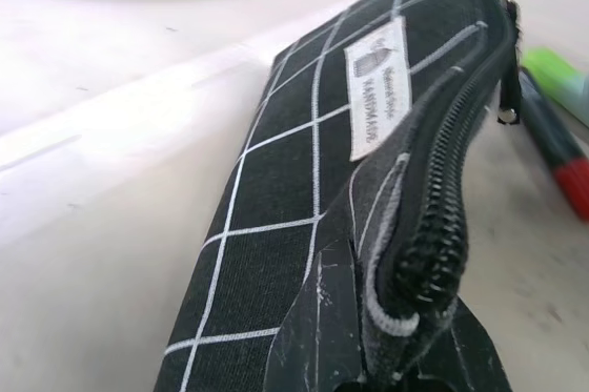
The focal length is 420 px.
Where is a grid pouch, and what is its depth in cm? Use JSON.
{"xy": [306, 207], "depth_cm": 13.1}
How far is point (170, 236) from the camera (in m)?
0.16
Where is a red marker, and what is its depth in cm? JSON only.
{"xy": [557, 155], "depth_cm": 21.0}
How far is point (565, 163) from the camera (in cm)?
20.6
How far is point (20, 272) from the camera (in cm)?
14.3
